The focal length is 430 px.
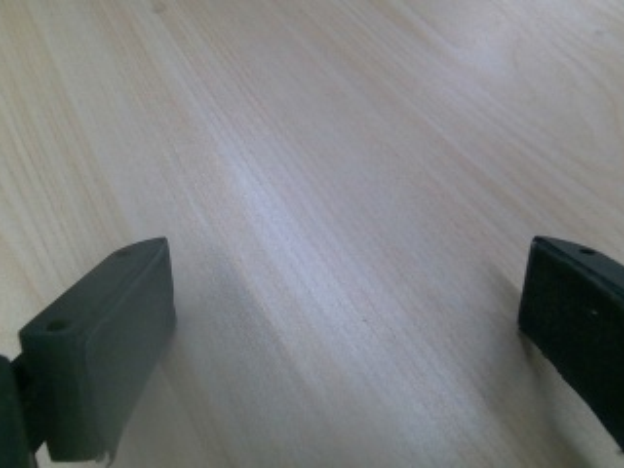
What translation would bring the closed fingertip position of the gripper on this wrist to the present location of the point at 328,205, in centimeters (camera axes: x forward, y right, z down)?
(0.5, -0.4, -1.4)

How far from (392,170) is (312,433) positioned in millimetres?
73

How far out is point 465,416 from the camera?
0.092m

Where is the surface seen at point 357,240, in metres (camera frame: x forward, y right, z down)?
(0.113, 0.012, 0.002)

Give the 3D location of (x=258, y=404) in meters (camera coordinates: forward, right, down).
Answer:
(0.093, -0.012, 0.038)

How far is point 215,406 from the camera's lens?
0.093 meters

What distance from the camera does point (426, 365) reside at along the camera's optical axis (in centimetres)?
9.7

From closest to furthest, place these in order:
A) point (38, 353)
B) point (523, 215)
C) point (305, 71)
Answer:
1. point (38, 353)
2. point (523, 215)
3. point (305, 71)

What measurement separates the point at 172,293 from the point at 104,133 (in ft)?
0.209

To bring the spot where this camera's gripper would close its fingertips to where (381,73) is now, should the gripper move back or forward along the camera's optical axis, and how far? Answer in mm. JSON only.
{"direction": "forward", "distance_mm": 30}

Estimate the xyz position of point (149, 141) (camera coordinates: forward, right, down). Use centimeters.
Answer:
(12.9, -5.0, -2.8)

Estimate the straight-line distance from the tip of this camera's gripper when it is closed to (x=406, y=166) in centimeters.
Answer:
3.4

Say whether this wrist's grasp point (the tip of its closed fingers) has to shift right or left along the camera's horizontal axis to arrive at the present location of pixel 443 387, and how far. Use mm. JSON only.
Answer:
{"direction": "right", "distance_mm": 21}

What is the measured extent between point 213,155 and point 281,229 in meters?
0.033

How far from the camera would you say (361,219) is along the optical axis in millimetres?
116

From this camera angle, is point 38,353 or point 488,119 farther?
point 488,119

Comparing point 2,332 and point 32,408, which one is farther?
point 2,332

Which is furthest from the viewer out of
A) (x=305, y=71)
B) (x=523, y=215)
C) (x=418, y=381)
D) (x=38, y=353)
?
(x=305, y=71)

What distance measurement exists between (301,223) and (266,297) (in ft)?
0.074

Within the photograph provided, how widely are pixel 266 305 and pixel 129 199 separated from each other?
0.051 m

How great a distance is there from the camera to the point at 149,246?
8.5 cm

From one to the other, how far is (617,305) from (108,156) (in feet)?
0.421

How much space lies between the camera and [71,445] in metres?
0.062

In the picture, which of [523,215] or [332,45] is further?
[332,45]

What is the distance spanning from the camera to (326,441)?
89 mm

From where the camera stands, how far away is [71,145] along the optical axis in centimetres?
12.8

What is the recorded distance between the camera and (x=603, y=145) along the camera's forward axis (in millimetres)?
127
